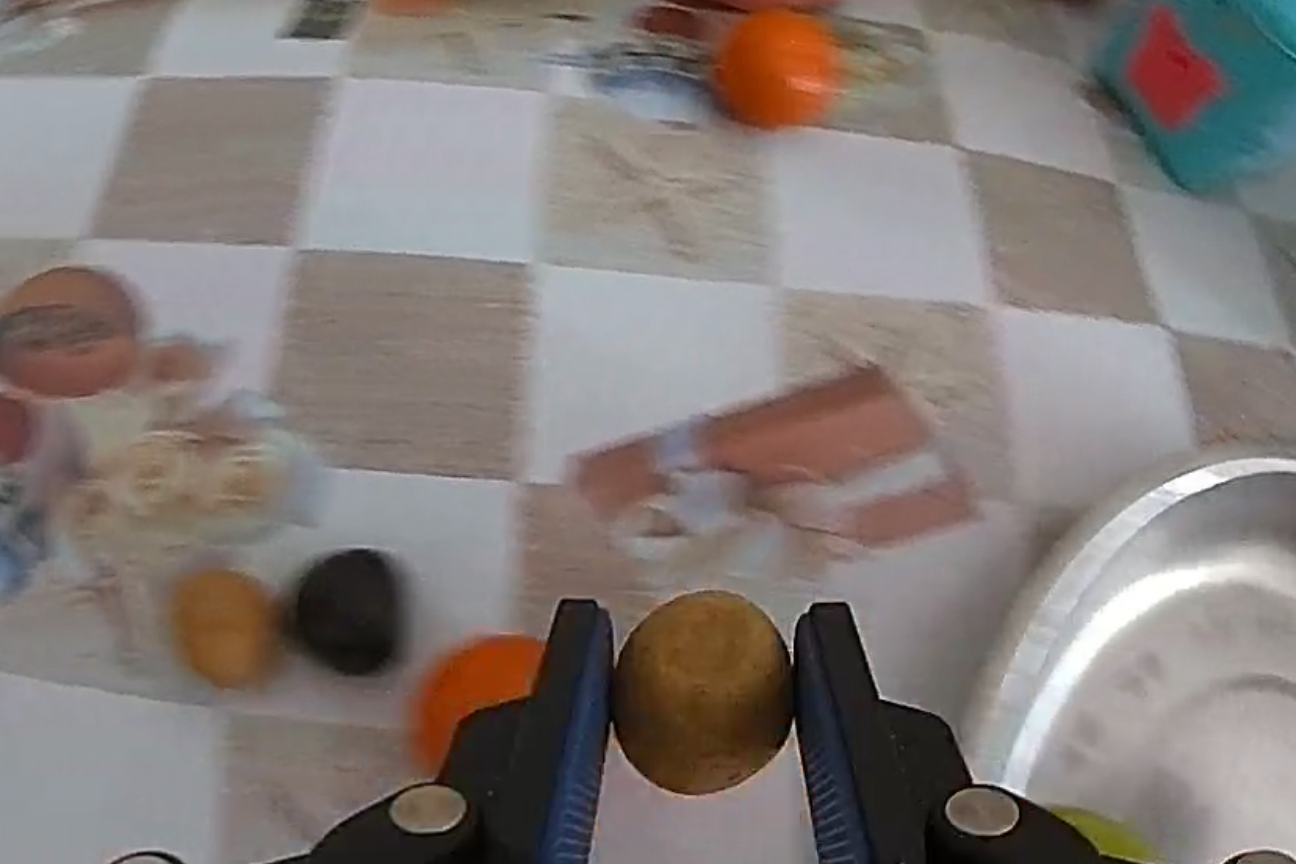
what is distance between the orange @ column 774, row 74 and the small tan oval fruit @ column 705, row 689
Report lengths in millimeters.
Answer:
My estimate is 203 millimeters.
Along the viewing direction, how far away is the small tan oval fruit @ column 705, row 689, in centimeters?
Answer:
11.0 centimeters.
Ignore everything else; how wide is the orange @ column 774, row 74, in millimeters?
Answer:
37 millimeters wide.
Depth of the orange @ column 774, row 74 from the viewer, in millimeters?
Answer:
269 millimeters, roughly.
